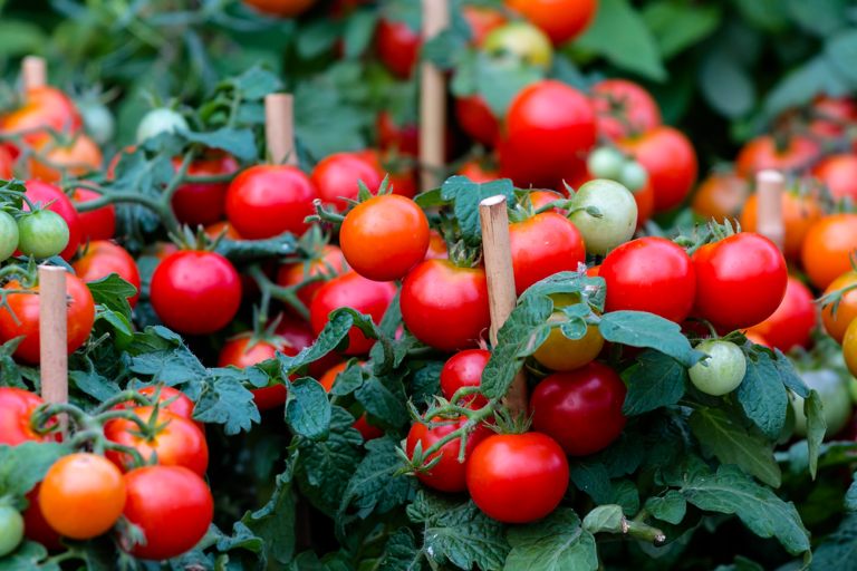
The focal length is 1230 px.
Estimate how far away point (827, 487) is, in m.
0.477
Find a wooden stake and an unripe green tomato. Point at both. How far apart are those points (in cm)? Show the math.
Wooden stake: at (501, 284), depth ≈ 37.7 cm
Unripe green tomato: at (610, 215), depth ≈ 39.6 cm
Offset across the image ≈ 4.3 cm
Depth offset = 39.6 - 37.7 = 1.9 cm
Distance = √(offset across the image² + depth offset²) = √(4.3² + 1.9²) = 4.7 cm
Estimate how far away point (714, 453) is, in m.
0.395
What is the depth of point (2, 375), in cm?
36.5
